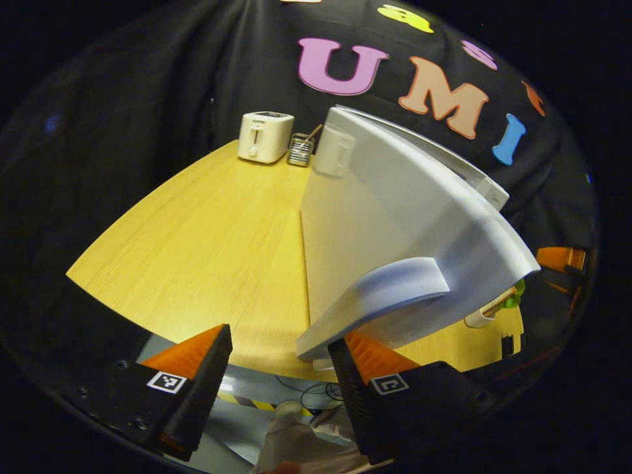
the door located at column 388, row 217–the spot at pixel column 345, row 271 distance:
74mm
camera distance the small rack located at column 300, row 150 minus the toaster located at column 264, row 136:
116mm
the spot at pixel column 201, row 315/the door located at column 388, row 217 farther from lens:
the spot at pixel column 201, row 315
